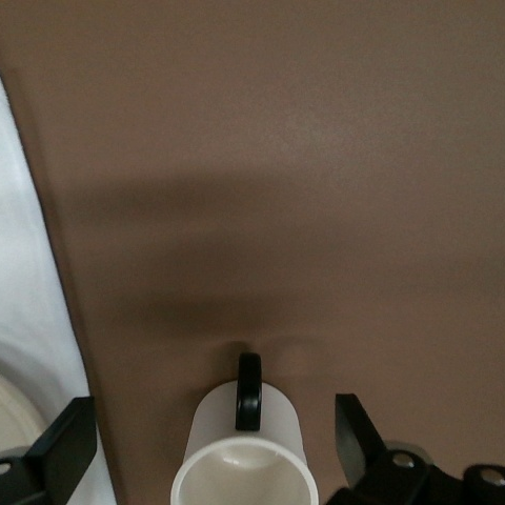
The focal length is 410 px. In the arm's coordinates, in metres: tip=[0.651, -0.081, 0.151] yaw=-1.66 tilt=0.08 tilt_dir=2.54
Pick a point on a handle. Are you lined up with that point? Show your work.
Handle: pixel (247, 407)
Going straight down, the gripper lands at: (234, 291)
Gap right in the picture ≈ 0.010 m
Gap up in the picture ≈ -0.060 m
Picture right, in the arm's axes = (cos(yaw), sin(yaw)) = (cos(-1.66), sin(-1.66)) = (-0.089, -0.996)
Picture up, in the arm's axes = (-sin(yaw), cos(yaw)) = (0.996, -0.089)
Move = gap right × picture right + gap up × picture up = 0.010 × (-0.089, -0.996) + (-0.060) × (0.996, -0.089) = (-0.061, -0.005) m
Target = tip + move = (0.651, -0.081) + (-0.061, -0.005) = (0.590, -0.086) m
Distance to move = √((-0.061)² + (-0.005)²) = 0.061 m
Lined up (within 0.02 m)? 0.061 ≥ 0.02, so no
